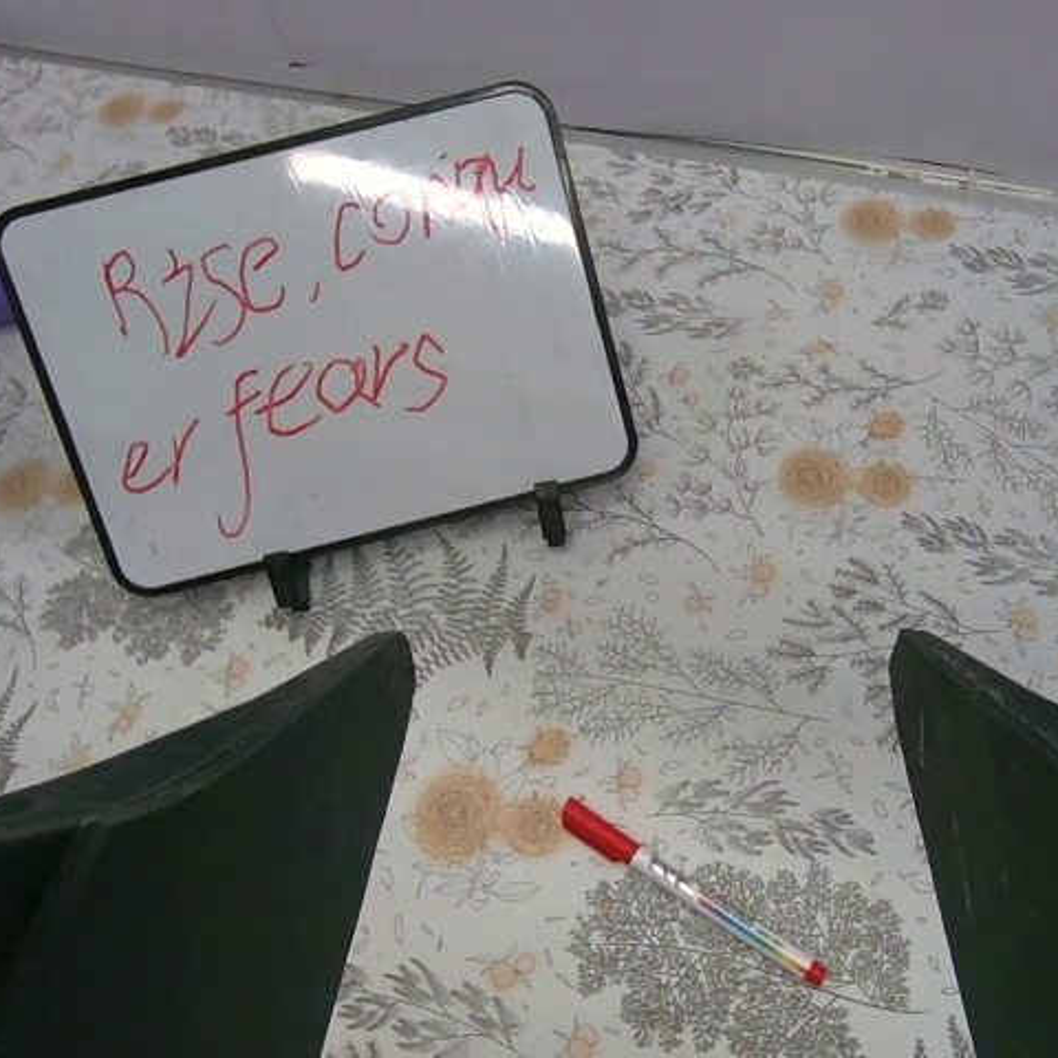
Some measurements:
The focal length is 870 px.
[INFO] approx. length of the whiteboard: 29.7 centimetres
[INFO] the whiteboard width estimate: 20.7 centimetres
[INFO] the marker located at [602, 836] depth from viewpoint: 41.4 centimetres
